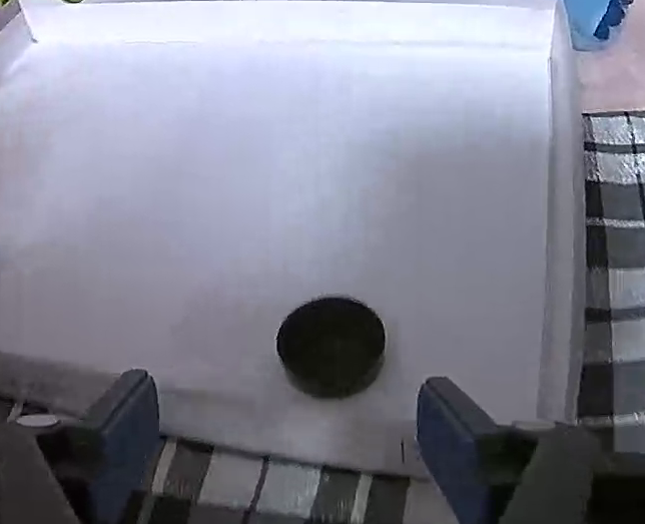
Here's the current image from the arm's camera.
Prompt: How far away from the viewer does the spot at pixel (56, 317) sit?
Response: 26.4 cm.

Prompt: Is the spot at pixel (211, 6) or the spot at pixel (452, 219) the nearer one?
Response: The spot at pixel (452, 219).

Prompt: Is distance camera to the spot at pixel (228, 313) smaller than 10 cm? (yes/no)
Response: No.

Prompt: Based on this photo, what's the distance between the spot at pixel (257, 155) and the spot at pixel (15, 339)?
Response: 12.3 cm.

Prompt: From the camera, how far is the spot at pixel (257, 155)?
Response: 30.8 cm.

